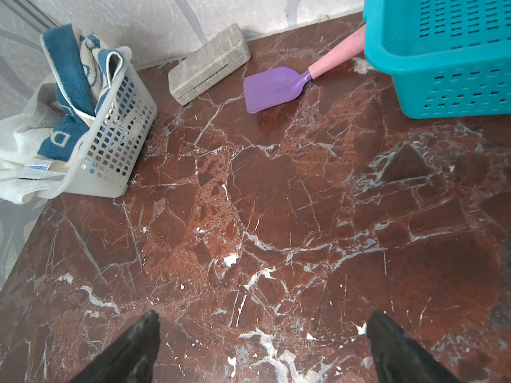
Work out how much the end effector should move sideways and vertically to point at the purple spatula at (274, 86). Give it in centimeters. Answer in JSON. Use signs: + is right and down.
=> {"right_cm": 2.4, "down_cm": -6.9}
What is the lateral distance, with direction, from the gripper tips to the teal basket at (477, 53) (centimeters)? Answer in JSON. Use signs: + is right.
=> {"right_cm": 13.8}
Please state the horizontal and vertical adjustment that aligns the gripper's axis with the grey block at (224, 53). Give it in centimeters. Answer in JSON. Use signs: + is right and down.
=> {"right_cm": -5.9, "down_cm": -11.4}
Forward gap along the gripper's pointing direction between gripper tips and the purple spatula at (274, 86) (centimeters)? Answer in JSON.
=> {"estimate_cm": 30.0}
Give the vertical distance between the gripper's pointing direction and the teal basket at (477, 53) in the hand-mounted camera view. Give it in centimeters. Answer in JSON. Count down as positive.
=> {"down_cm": -9.7}
